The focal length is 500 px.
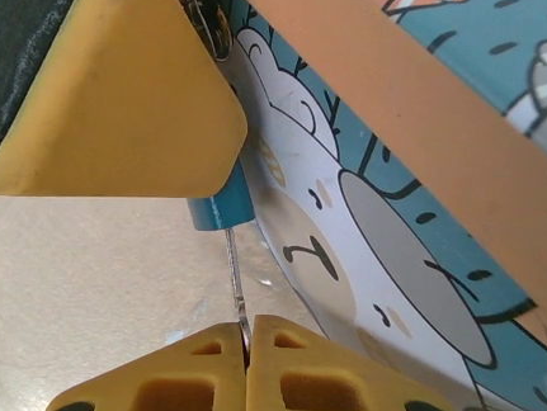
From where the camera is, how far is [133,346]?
0.17 m

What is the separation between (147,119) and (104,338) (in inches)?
4.83

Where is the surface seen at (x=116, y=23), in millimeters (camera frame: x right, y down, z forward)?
(-19, -22, 58)

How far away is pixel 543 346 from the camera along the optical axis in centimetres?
5.5

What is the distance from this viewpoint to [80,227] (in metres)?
0.18

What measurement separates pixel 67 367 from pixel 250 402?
0.406 ft

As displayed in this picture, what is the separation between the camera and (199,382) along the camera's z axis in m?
0.07

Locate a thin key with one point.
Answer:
[237, 294]

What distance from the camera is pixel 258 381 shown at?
7.2 cm

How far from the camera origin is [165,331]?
165mm

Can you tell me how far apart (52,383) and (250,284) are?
0.243 feet

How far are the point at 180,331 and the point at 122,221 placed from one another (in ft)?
0.15

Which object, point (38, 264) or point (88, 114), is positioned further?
point (38, 264)

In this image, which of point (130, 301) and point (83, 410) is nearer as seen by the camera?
point (83, 410)

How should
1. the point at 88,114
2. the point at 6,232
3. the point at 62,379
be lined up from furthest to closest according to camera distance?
the point at 6,232
the point at 62,379
the point at 88,114

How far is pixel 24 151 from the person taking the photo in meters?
0.06

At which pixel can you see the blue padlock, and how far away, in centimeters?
(226, 207), 8.6 centimeters

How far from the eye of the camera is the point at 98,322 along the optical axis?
6.69 inches

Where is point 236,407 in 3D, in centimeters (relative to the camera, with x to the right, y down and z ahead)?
(-0.5, 2.6, 6.5)
